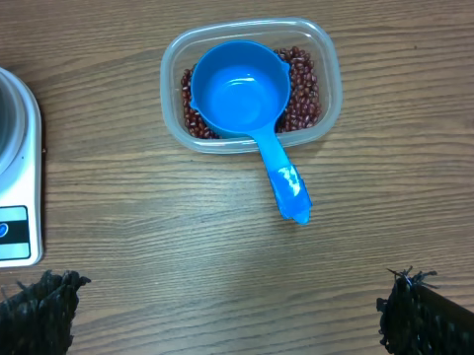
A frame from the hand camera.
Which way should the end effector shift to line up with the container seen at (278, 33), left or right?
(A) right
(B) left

(A)

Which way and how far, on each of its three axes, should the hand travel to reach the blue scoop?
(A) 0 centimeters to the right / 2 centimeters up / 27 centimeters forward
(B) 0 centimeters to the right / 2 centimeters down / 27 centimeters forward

(A)

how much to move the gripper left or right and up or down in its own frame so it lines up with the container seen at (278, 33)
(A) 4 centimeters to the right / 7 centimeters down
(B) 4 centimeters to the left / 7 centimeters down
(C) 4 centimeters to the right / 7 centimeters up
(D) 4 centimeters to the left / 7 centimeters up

(C)

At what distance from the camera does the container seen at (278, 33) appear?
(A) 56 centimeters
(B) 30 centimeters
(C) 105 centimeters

(B)

